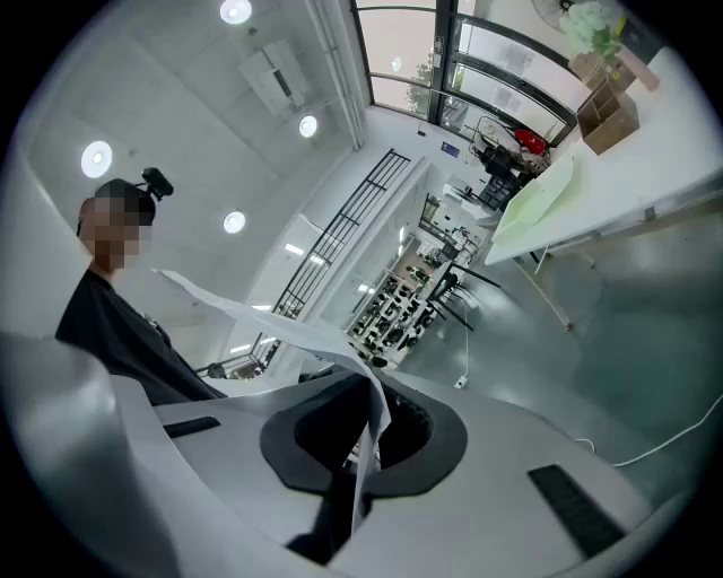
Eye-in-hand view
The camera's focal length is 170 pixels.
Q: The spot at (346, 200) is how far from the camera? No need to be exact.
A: 176 inches
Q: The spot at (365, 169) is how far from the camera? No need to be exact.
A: 175 inches
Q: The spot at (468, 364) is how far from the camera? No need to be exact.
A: 64 inches
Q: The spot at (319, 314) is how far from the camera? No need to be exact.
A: 159 inches
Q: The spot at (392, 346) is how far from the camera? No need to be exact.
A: 165 inches
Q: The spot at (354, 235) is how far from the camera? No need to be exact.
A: 158 inches
